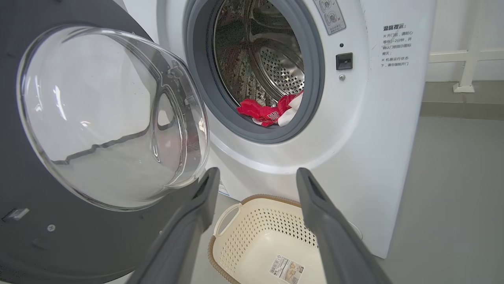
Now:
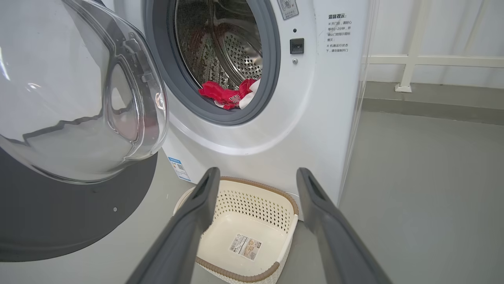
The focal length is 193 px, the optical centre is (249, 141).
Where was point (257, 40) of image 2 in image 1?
[294, 51]
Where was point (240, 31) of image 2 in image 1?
[276, 44]
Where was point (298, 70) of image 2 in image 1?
[346, 86]
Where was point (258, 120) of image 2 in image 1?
[300, 138]
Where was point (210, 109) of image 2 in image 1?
[248, 127]
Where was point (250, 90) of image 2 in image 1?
[289, 106]
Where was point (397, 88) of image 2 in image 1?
[455, 88]
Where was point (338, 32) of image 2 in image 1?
[396, 44]
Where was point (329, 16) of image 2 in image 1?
[384, 28]
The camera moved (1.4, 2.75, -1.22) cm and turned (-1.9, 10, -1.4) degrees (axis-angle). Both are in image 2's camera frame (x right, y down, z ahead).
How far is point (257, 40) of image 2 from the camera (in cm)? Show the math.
Match in image 1: (294, 51)
Lens distortion: small
With the camera's turn undone = (294, 51) rotated by (1.9, -10, 1.4) degrees = (262, 46)
Shift in y = 46 - 40 = 6 px, too small to triangulate
Depth: about 60.8 cm
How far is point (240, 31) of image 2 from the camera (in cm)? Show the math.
Match in image 1: (276, 44)
Lens distortion: small
With the camera's turn undone = (276, 44) rotated by (1.9, -10, 1.4) degrees = (245, 37)
Shift in y = 37 - 31 = 6 px, too small to triangulate
Depth: about 60.7 cm
